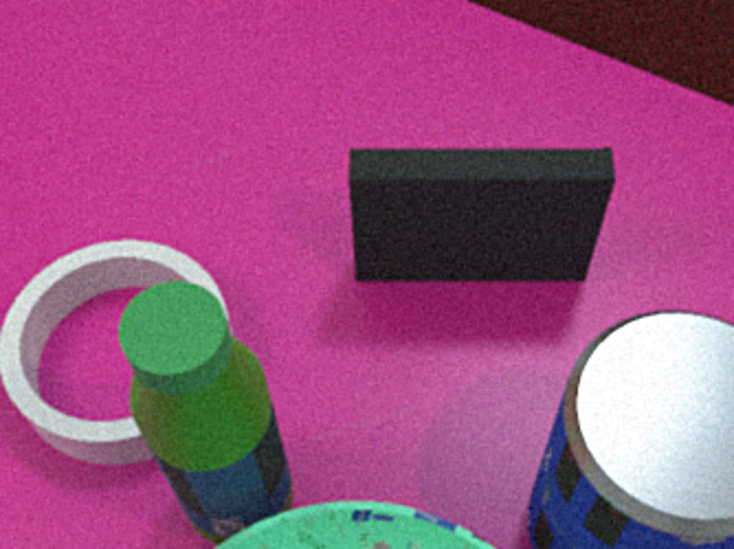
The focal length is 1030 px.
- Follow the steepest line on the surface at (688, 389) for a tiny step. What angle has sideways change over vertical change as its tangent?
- 90 degrees.
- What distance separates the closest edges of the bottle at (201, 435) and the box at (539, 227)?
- 9 cm.
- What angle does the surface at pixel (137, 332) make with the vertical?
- 90 degrees.
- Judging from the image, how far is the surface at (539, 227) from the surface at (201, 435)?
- 18 cm.
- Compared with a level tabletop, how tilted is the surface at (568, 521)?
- 90 degrees.
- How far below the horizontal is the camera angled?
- 58 degrees.
